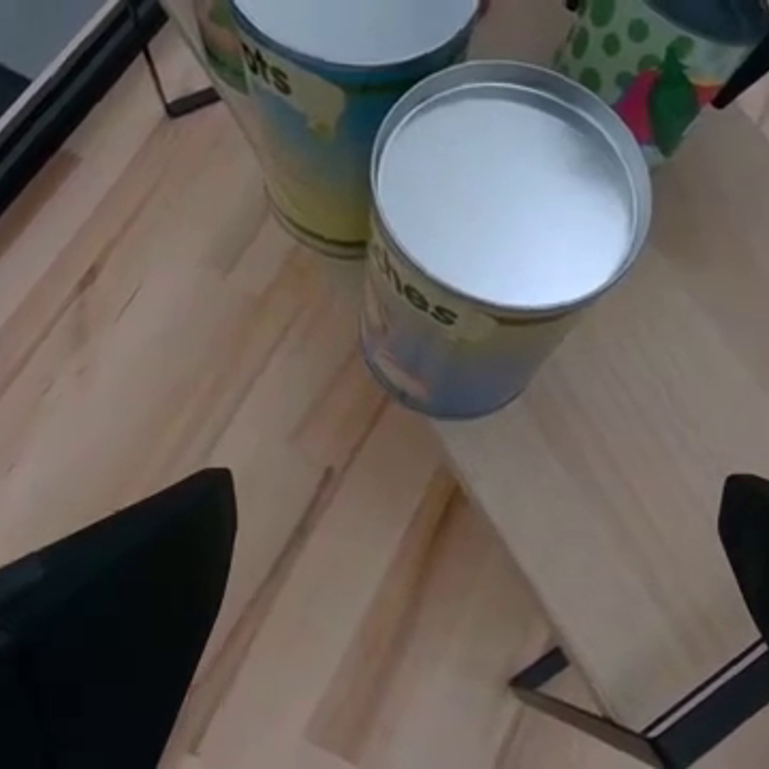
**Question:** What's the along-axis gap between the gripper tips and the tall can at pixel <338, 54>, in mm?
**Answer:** Roughly 93mm.

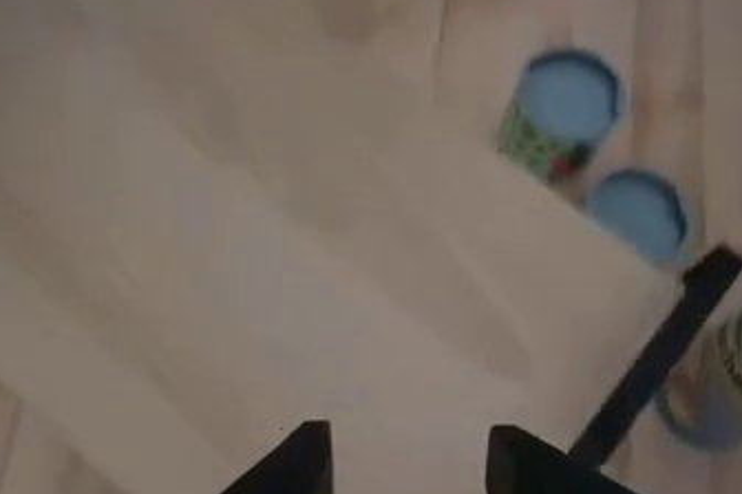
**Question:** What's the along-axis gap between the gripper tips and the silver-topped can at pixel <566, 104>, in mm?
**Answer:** Roughly 343mm.

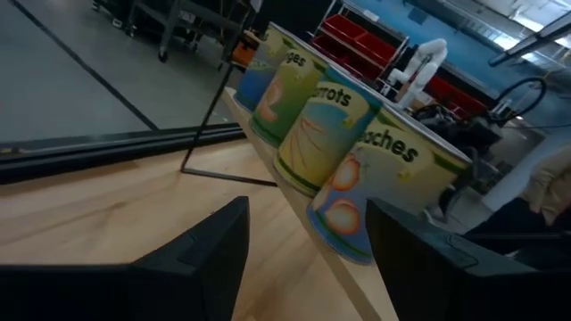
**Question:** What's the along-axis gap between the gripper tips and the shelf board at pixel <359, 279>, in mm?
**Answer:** Roughly 59mm.

